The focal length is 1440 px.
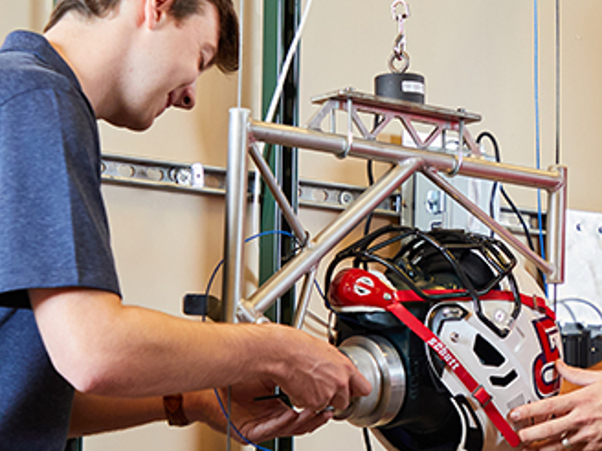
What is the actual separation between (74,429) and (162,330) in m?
0.52

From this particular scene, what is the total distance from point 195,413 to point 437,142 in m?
0.68

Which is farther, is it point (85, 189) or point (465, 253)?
point (465, 253)

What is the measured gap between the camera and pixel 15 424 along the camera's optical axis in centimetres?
165

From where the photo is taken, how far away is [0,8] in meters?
2.72

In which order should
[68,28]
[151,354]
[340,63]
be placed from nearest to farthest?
[151,354] → [68,28] → [340,63]

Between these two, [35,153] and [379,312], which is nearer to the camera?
[35,153]

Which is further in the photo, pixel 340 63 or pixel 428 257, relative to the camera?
pixel 340 63

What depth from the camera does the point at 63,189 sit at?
159 cm

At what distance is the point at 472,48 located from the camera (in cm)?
324

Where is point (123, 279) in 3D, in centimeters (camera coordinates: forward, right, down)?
(278, -33, 10)

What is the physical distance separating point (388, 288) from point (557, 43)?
1588 mm

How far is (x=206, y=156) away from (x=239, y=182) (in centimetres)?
97

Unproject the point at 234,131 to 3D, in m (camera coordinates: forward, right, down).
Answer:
(1.95, -0.09, -0.13)

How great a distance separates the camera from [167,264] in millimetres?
2827

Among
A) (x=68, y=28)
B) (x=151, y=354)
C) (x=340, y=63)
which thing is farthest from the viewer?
(x=340, y=63)

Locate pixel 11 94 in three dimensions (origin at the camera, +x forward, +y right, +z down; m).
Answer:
(1.64, -0.32, -0.15)

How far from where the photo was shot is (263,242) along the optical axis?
9.29ft

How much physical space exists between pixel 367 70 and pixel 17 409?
1587 millimetres

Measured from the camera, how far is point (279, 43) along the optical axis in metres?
2.88

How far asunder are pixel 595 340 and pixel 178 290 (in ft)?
3.11

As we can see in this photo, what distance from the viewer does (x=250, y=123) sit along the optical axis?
196cm

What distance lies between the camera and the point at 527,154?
10.7 feet
